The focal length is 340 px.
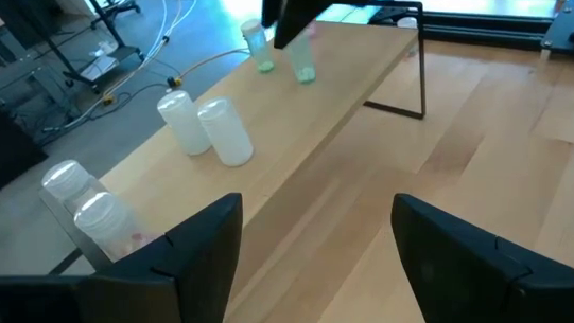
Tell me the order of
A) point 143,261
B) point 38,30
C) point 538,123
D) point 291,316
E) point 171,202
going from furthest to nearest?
1. point 38,30
2. point 538,123
3. point 291,316
4. point 171,202
5. point 143,261

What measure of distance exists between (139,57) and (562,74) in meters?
3.279

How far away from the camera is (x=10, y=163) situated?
2.349 meters

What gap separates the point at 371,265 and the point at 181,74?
2652 millimetres

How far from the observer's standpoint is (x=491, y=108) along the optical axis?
1.601 ft

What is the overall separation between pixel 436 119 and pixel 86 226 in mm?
460

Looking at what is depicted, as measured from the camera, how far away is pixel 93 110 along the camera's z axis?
107.63 inches

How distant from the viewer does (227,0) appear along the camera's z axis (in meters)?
3.634

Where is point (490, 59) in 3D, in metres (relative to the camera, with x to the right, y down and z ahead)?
(0.336, -0.168, 0.561)

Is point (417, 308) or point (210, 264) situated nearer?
point (210, 264)

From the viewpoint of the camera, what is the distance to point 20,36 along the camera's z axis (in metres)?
2.997

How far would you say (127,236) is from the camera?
264 millimetres

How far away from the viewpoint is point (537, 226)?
1.177 feet

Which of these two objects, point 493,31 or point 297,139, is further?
point 493,31

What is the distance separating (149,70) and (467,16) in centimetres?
280.8

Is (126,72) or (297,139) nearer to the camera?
(297,139)

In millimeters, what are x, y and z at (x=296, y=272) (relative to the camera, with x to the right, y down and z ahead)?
(11, 128, 398)

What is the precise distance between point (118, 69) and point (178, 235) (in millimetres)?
3525

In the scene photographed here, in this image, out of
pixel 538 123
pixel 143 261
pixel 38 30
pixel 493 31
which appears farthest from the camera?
pixel 38 30

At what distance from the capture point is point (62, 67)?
316.8 centimetres

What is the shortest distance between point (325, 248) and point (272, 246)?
67 mm

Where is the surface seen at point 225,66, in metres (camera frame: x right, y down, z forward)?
(-0.475, -0.735, 2.626)

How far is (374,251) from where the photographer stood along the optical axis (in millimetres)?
390
